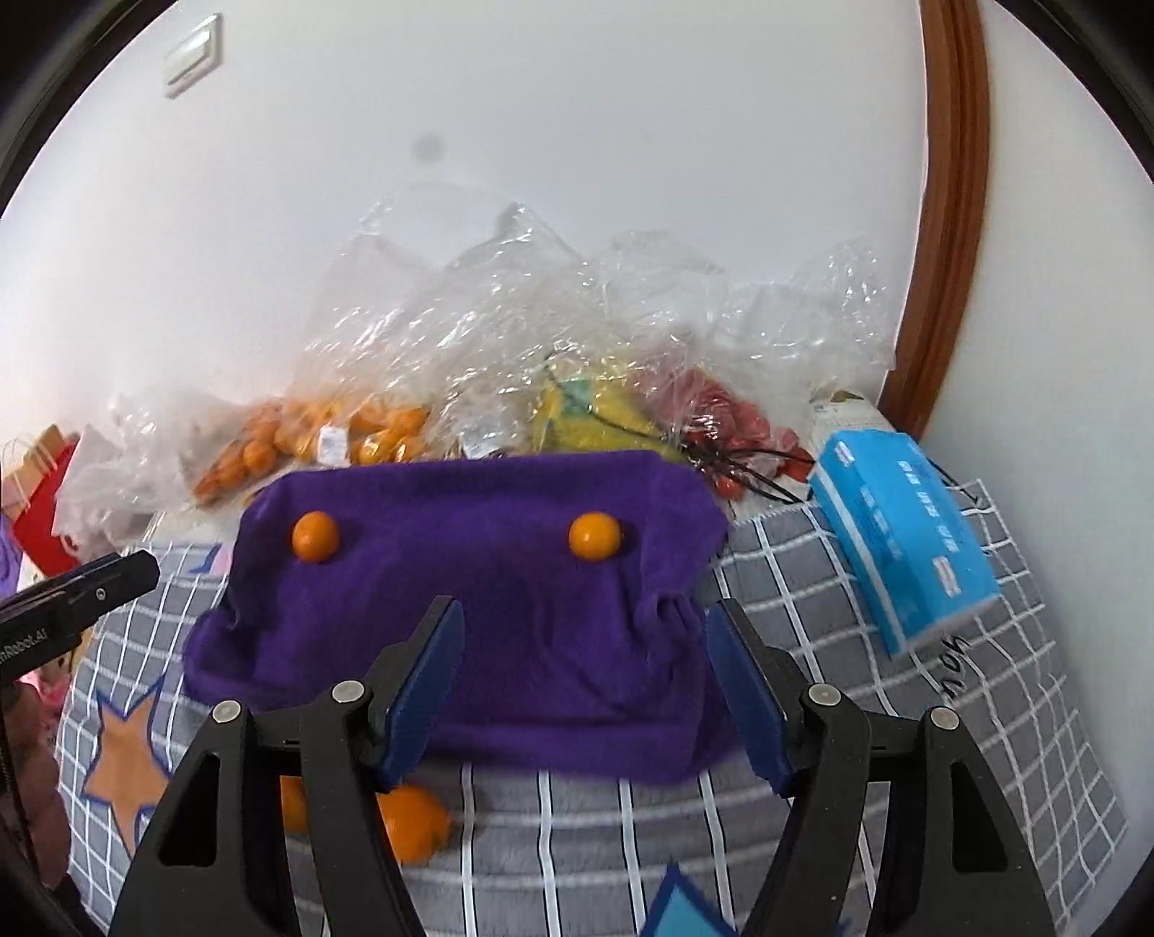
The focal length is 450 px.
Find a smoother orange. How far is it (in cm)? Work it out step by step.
Position in the image: (595, 535)
Edges: (568, 536), (622, 536)
Apparent size = 622 - 568 = 54 px
Actual size: about 3.5 cm
Depth = focal length * actual size / apparent size = 450 * 3.5 / 54 = 29.2 cm
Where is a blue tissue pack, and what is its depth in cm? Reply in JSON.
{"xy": [923, 571], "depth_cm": 20.2}
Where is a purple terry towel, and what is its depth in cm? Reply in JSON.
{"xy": [586, 672], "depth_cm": 24.1}
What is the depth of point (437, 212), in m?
0.331
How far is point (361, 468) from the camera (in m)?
0.336
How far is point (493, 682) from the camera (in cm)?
24.0
